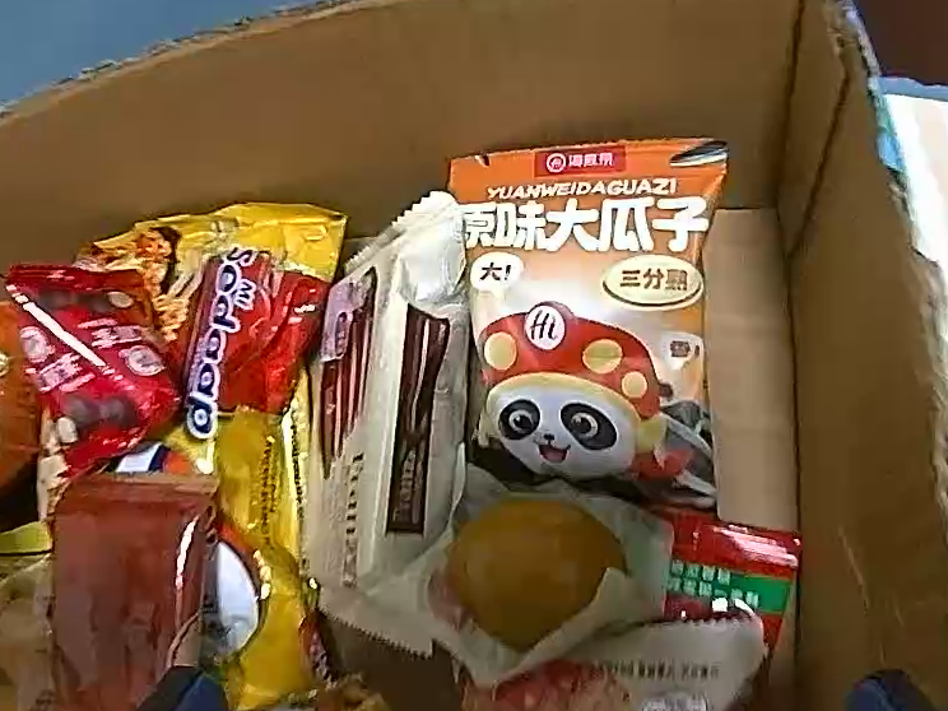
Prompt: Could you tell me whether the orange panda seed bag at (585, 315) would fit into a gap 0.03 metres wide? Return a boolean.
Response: False

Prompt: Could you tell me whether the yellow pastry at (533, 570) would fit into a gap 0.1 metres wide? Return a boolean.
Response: True

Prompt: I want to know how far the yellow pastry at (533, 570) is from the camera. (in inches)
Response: 7.4 inches from the camera.

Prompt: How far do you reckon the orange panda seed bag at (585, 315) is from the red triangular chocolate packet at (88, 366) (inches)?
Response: About 5.6 inches.

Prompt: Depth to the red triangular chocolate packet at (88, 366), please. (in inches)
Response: Estimated at 7.8 inches.

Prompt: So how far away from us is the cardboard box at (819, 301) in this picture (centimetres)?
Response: Looks like 19.5 centimetres.

